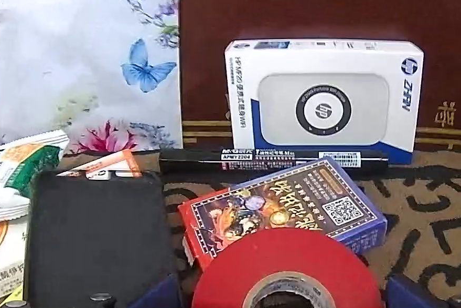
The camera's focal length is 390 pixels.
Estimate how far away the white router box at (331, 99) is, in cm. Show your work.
Physical size ≈ 11.5 cm
Opposite edges: (228, 96), (418, 103)
Apparent size = √((418 − 228)² + (103 − 96)²) = 190 px
Depth = focal length × physical size ÷ apparent size = 390 × 11.5 ÷ 190 = 23.6 cm
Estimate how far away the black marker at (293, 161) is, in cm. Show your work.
Physical size ≈ 14.3 cm
Opposite edges: (159, 160), (387, 163)
Apparent size = √((387 − 159)² + (163 − 160)²) = 228 px
Depth = focal length × physical size ÷ apparent size = 390 × 14.3 ÷ 228 = 24.5 cm
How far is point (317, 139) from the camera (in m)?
0.239
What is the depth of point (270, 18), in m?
0.229
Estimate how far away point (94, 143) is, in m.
0.282
